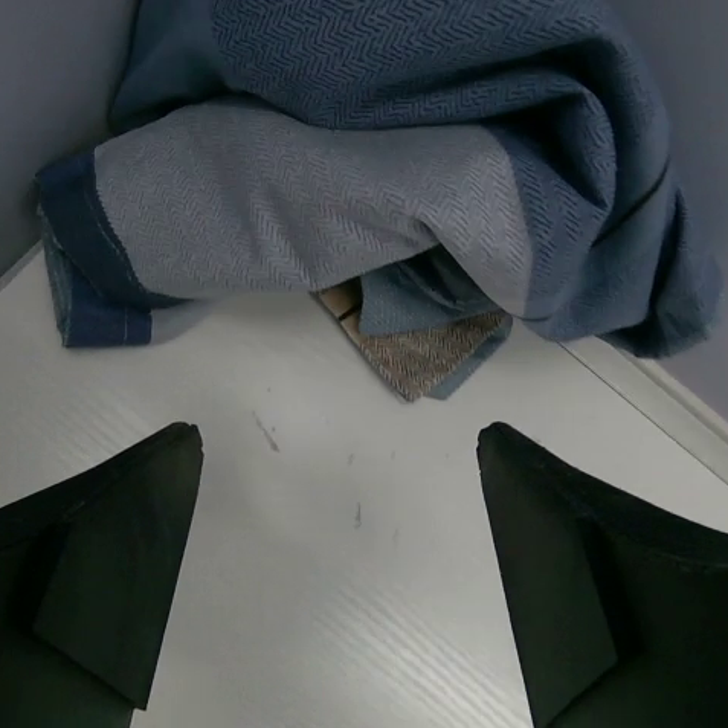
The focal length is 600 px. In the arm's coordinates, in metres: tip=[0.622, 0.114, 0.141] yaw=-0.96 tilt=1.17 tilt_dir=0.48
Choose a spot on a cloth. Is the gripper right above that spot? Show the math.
Cloth: pixel (461, 154)
Spot straight below the gripper: (272, 474)
Gap right in the picture: about 0.042 m
Gap up in the picture: about 0.093 m
Picture right, in the arm's axes = (cos(yaw), sin(yaw)) = (cos(-0.96), sin(-0.96)) = (0.574, -0.819)
Picture up, in the arm's axes = (-sin(yaw), cos(yaw)) = (0.819, 0.574)
Move = gap right * picture right + gap up * picture up = 0.042 * (0.574, -0.819) + 0.093 * (0.819, 0.574) = (0.100, 0.019) m
Target = tip + move = (0.622, 0.114) + (0.100, 0.019) = (0.722, 0.133) m
Length of the move = sqrt(0.100^2 + 0.019^2) = 0.102 m
Lined up (within 0.02 m)? 0.102 >= 0.02, so no
